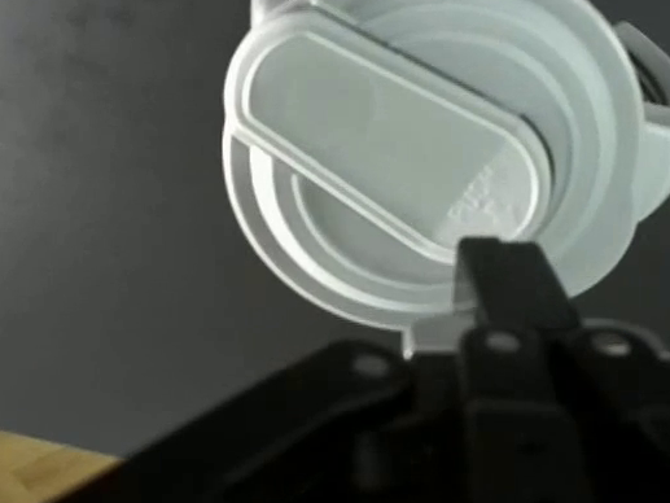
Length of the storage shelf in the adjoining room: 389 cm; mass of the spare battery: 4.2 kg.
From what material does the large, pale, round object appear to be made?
It appears to be made of translucent plastic.
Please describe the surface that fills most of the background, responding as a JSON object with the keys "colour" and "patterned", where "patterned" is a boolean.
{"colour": "dark grey", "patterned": false}
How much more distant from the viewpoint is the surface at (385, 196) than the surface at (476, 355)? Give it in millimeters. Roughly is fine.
About 73 mm
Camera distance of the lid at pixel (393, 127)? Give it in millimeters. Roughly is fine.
About 191 mm
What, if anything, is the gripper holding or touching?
The gripper's tip overlaps the edge of the pale, round, lidded object, but it is not clear from this view whether it is touching or holding it.
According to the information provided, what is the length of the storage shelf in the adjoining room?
The storage shelf in the adjoining room is 389 cm long.
